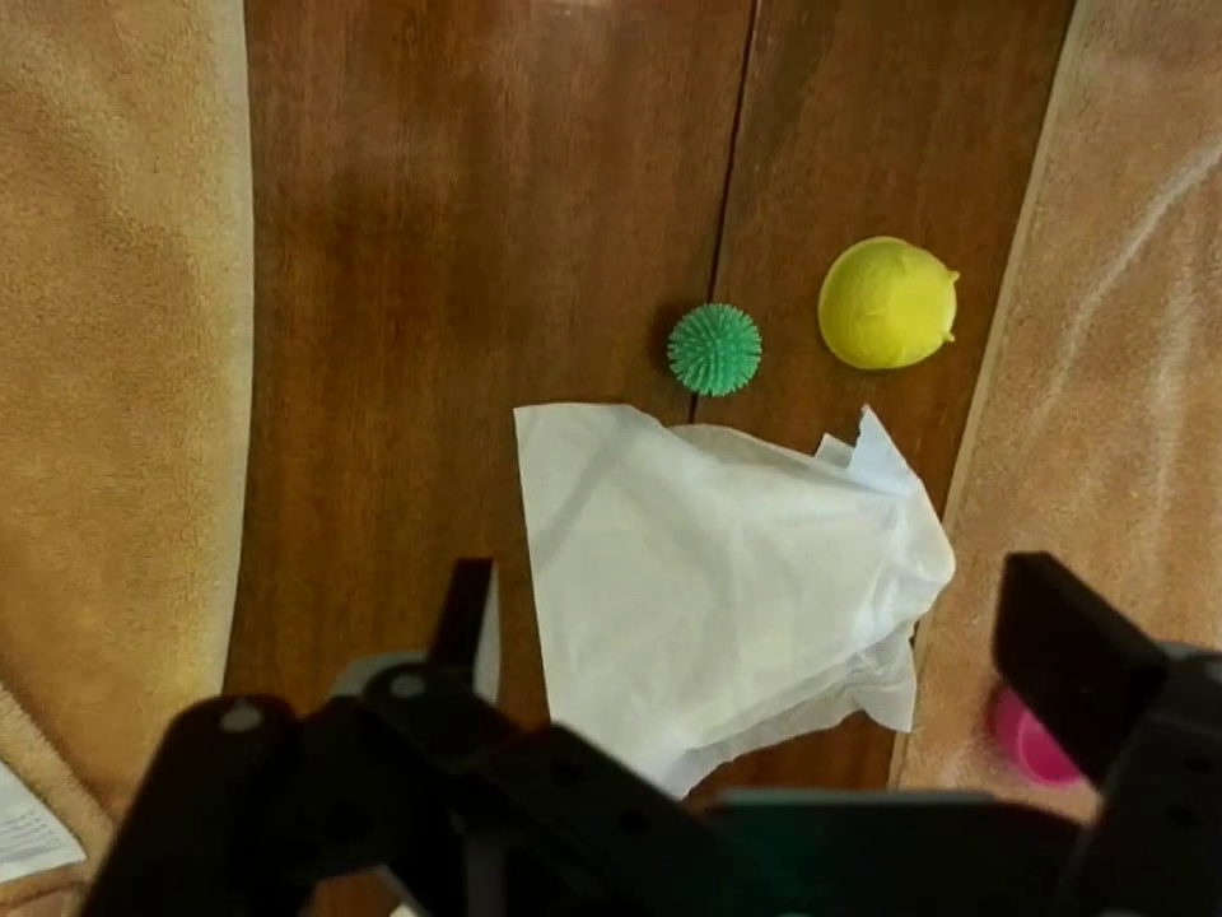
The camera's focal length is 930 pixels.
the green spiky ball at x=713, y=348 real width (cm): 4.0
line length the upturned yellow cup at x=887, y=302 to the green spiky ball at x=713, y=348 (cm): 7.8
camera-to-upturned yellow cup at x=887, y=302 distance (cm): 39.6
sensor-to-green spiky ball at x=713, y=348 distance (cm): 38.7
